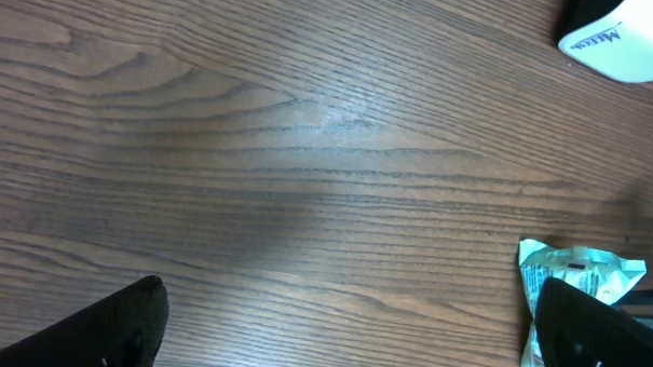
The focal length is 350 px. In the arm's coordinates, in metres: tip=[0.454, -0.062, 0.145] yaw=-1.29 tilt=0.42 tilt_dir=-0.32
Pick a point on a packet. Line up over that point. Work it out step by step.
Packet: at (606, 274)
Where the gripper would land: (291, 198)
Offset right in the picture ≈ 0.226 m
Offset up in the picture ≈ -0.056 m
Picture right, in the arm's axes = (cos(yaw), sin(yaw)) = (cos(-1.29), sin(-1.29)) = (0.277, -0.961)
Picture up, in the arm's axes = (-sin(yaw), cos(yaw)) = (0.961, 0.277)
Move = offset right × picture right + offset up × picture up = 0.226 × (0.277, -0.961) + (-0.056) × (0.961, 0.277) = (0.009, -0.233) m
New position = tip + move = (0.454, -0.062) + (0.009, -0.233) = (0.463, -0.295) m
Distance to move = √(0.009² + (-0.233)²) = 0.233 m
Lined up to begin with (within 0.02 m)? 0.233 ≥ 0.02, so no
